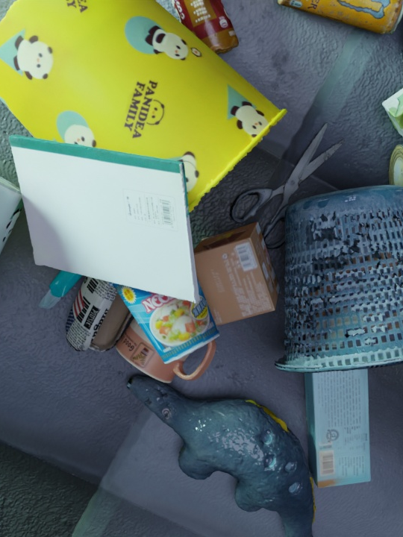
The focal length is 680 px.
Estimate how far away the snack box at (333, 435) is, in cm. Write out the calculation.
Edges: (336, 371), (342, 485)
Actual size ≈ 15.3 cm
Size in the image = √((342 − 336)² + (485 − 371)²) = 114 px
Depth = focal length × actual size / size in the image = 680 × 15.3 / 114 = 91.3 cm
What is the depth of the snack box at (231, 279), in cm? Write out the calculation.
Edges: (221, 233), (250, 317)
Actual size ≈ 10.8 cm
Size in the image = √((250 − 221)² + (317 − 233)²) = 89 px
Depth = focal length × actual size / size in the image = 680 × 10.8 / 89 = 82.5 cm
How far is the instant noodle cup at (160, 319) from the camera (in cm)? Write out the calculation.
Edges: (120, 285), (167, 364)
Actual size ≈ 10.2 cm
Size in the image = √((167 − 120)² + (364 − 285)²) = 92 px
Depth = focal length × actual size / size in the image = 680 × 10.2 / 92 = 75.4 cm
